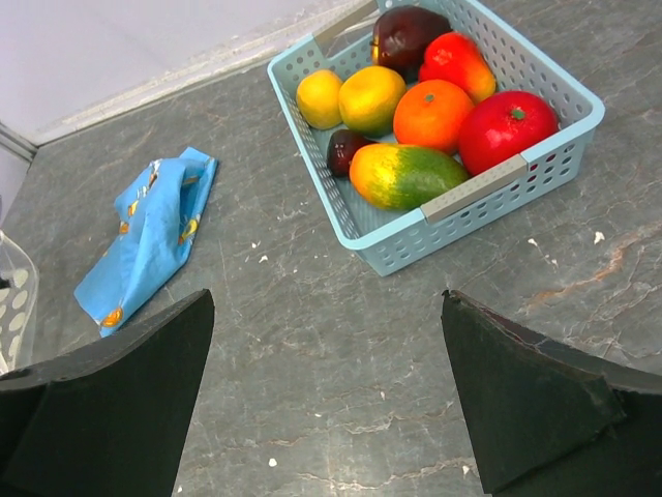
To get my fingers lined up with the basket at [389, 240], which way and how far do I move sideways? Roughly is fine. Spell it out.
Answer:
right two inches
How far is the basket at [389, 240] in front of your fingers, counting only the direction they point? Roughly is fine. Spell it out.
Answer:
five inches
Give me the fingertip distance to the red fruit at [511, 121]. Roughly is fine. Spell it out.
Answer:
ten inches
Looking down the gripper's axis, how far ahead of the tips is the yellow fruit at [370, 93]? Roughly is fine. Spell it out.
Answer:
twelve inches
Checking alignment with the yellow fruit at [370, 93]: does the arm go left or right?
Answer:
right
